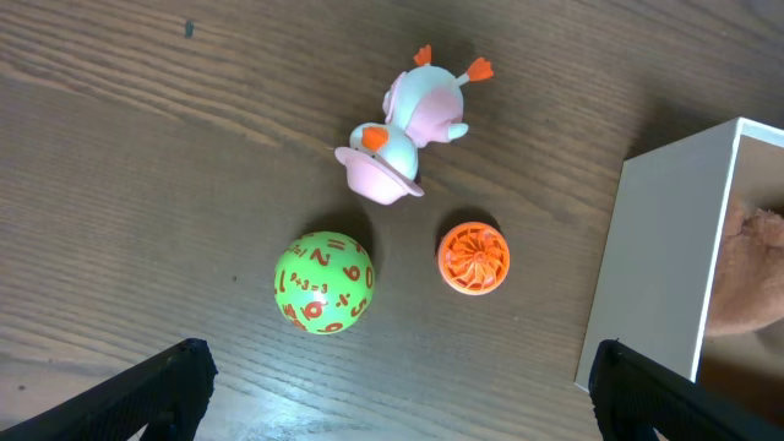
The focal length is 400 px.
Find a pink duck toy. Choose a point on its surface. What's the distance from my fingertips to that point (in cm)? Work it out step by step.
Where the fingertips would meet: at (391, 361), depth ~ 9.5 cm
Pink duck toy: at (423, 98), depth ~ 26.7 cm
Forward = object depth - fingertip depth = 26.7 - 9.5 = 17.2 cm
Right of the fingertips ~ 2.0 cm
Down from the fingertips ~ -11.6 cm
Total distance = sqrt(forward**2 + right**2 + down**2) = sqrt(17.2**2 + 2.0**2 + (-11.6)**2) = 20.8 cm
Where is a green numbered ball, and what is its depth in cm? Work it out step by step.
Pixel: (325, 275)
Edge pixels: (324, 232), (324, 333)
Apparent span = 333 - 232 = 101 px
Physical span ~ 6.2 cm
Distance from the camera = focal length * physical span / apparent span = 400 * 6.2 / 101 = 24.6 cm
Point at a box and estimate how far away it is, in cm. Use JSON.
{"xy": [652, 299], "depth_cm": 24.9}
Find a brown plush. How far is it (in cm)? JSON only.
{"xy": [747, 298], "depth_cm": 25.8}
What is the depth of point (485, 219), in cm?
31.1
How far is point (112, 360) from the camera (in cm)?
27.6
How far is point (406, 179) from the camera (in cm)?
26.6
